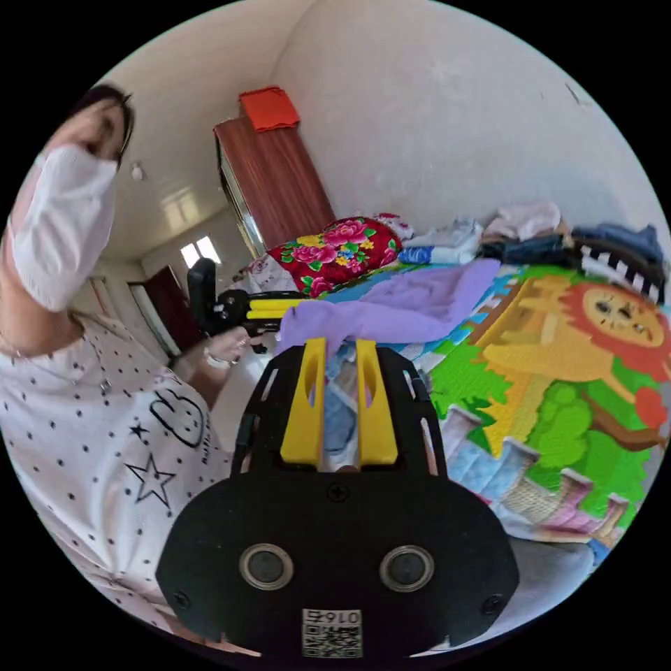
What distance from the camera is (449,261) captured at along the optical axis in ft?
2.373

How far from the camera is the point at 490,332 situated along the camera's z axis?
0.304 meters

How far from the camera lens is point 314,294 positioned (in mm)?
975

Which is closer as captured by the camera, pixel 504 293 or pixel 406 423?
pixel 406 423

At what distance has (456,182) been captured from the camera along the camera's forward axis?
2.525ft

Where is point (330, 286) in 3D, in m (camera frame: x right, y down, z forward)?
(-0.016, -0.284, 0.989)

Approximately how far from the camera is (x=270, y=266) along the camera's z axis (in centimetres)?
111.1

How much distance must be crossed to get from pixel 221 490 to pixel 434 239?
43.96 inches

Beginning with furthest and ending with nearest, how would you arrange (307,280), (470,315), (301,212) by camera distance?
(301,212), (307,280), (470,315)

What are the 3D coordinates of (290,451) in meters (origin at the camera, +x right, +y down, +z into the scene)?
(-0.015, 0.038, 0.061)

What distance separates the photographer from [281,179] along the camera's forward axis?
4.681 feet

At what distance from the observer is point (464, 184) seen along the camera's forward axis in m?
0.736

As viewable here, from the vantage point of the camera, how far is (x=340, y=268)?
100.7 cm

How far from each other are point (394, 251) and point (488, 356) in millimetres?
1029

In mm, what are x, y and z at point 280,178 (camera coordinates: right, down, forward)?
(-490, -1508, 1422)

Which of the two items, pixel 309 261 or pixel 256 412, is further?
pixel 309 261

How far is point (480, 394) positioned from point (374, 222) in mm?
1285

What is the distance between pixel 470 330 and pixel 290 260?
1012 millimetres

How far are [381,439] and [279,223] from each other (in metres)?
1.941

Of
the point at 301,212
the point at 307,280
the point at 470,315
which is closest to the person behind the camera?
the point at 470,315

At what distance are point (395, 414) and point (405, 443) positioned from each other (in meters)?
0.013

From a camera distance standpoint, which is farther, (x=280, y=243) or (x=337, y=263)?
(x=280, y=243)

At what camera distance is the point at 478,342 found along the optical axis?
0.986 feet
